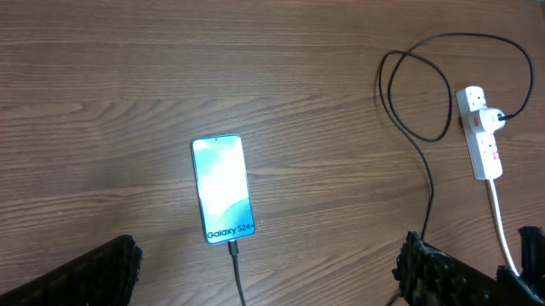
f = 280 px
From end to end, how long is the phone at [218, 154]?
Around 15.7 centimetres.

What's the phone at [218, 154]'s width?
Around 7.6 centimetres.

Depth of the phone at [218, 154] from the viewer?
Around 42.4 centimetres.

